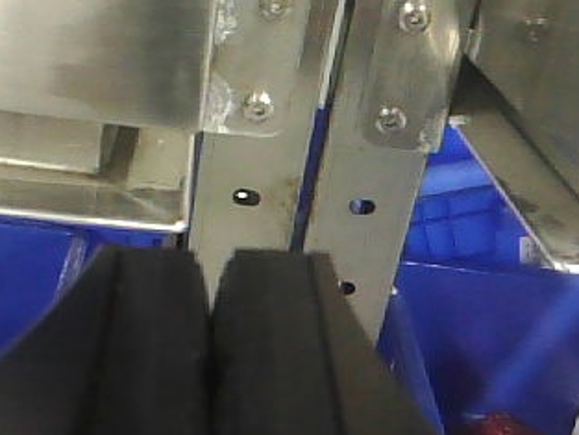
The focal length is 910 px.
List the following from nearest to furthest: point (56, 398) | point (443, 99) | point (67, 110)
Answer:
point (56, 398), point (67, 110), point (443, 99)

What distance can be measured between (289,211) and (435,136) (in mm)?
76

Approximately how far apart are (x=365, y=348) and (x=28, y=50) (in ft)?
0.574

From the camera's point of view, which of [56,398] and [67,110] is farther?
[67,110]

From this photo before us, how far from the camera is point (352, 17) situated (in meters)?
0.382

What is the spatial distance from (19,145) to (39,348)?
0.228 meters

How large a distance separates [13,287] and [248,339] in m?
0.832

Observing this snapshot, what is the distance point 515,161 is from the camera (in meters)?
0.359

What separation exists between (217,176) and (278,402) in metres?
0.332

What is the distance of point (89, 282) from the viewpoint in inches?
4.20

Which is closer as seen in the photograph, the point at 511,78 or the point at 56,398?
the point at 56,398

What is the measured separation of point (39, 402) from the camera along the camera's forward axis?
8.0 cm

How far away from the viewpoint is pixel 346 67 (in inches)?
15.75

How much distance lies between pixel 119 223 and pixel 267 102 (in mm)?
69

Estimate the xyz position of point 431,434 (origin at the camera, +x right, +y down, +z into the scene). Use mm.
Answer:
(12, 19, 86)

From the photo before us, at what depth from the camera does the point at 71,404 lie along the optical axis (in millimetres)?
80

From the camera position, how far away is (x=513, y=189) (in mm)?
345

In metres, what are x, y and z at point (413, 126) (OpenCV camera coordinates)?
(0.056, -0.042, 0.422)

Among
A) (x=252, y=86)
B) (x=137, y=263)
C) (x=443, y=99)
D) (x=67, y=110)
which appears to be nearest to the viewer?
(x=137, y=263)

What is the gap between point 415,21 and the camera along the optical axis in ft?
1.271

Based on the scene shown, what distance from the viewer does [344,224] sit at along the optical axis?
17.71 inches

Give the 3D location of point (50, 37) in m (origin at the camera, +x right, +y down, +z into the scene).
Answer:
(-0.066, -0.050, 0.245)

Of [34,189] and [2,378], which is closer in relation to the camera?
[2,378]
